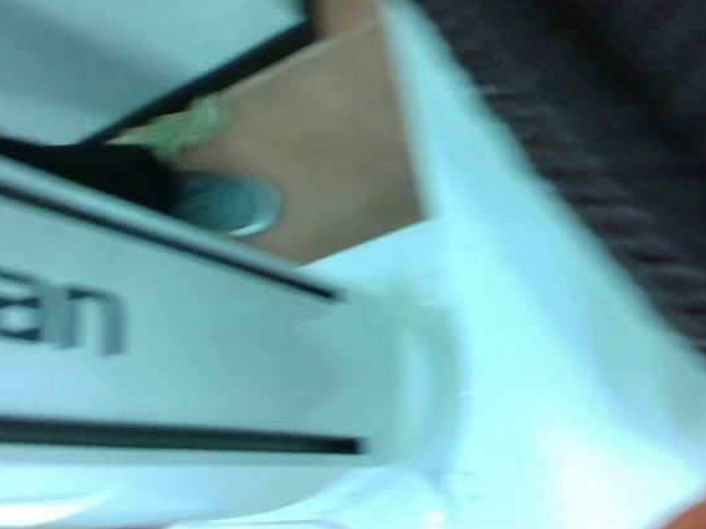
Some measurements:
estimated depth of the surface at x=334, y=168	1.26 m
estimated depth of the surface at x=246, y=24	1.29 m
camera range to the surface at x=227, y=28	1.29 m
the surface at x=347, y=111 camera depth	1.27 m
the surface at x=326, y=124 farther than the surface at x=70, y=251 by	0.80 m
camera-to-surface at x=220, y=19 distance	1.27 m
